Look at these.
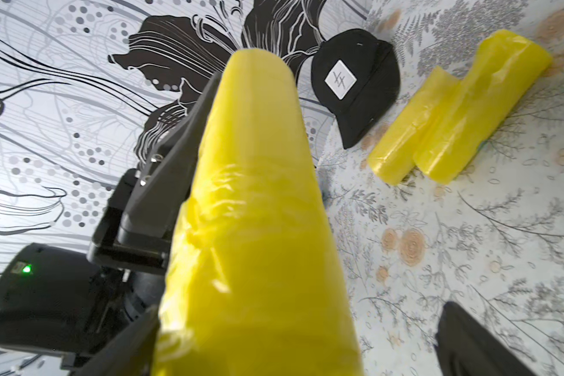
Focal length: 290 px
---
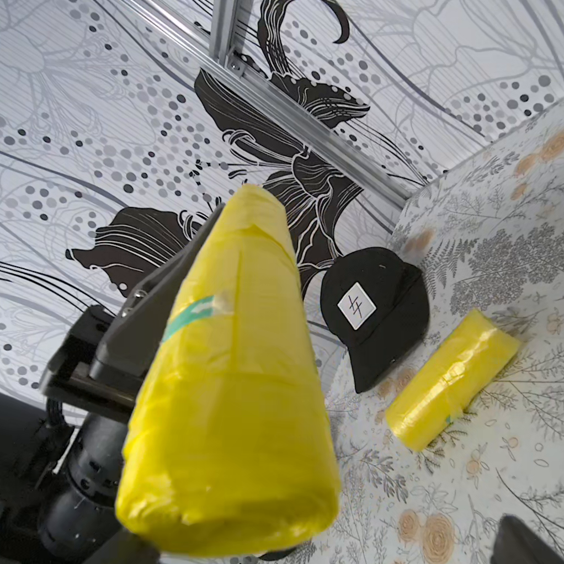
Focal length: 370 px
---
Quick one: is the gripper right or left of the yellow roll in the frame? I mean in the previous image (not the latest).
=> left
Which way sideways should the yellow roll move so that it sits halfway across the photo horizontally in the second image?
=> left
